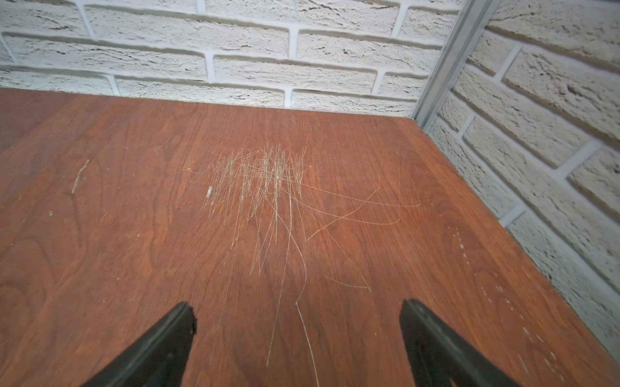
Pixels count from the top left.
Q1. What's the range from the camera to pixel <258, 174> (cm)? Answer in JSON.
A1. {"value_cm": 27.1}

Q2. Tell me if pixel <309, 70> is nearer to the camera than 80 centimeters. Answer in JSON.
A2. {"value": true}

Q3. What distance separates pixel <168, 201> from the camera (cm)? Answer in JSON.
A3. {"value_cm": 22.8}

